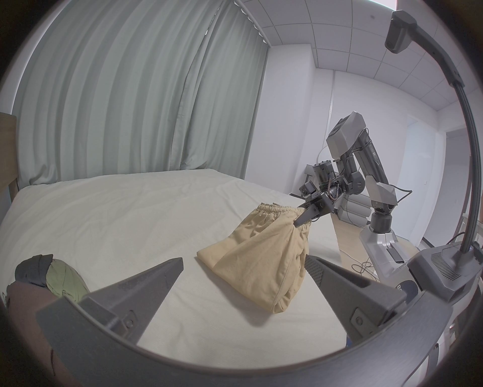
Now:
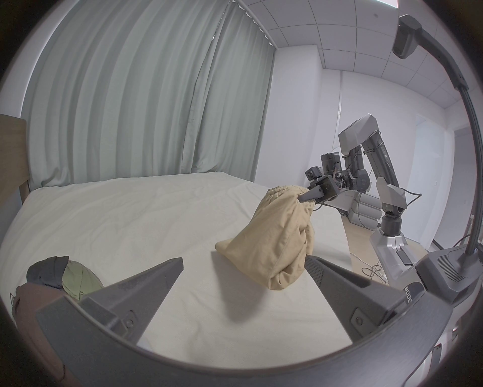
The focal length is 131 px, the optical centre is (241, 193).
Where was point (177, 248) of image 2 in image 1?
[161, 246]
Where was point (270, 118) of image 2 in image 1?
[261, 116]
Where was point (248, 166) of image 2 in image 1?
[238, 163]
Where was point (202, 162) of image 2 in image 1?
[191, 158]
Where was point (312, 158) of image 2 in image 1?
[302, 156]
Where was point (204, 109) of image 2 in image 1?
[194, 104]
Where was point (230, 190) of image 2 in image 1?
[218, 187]
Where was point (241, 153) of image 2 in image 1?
[231, 150]
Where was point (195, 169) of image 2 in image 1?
[184, 166]
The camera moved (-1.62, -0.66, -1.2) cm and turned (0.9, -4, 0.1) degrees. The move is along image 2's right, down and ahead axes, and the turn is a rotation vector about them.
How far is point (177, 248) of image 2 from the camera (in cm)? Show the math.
In image 1: (161, 246)
Lens distortion: too large to triangulate
Estimated depth: about 34.5 cm
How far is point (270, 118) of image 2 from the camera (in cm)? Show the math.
In image 1: (261, 116)
Lens distortion: too large to triangulate
Estimated depth: about 200.8 cm
